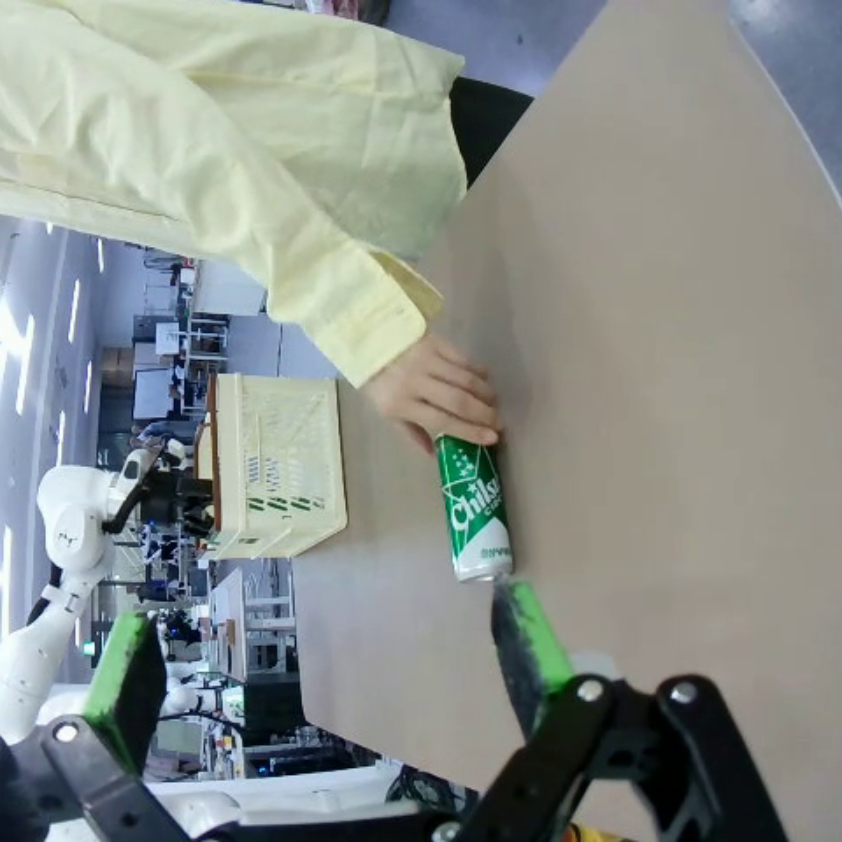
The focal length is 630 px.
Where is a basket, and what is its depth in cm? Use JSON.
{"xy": [276, 463], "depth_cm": 96.0}
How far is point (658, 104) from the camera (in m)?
0.347
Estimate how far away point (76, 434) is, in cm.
497.3
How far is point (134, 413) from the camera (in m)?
5.053
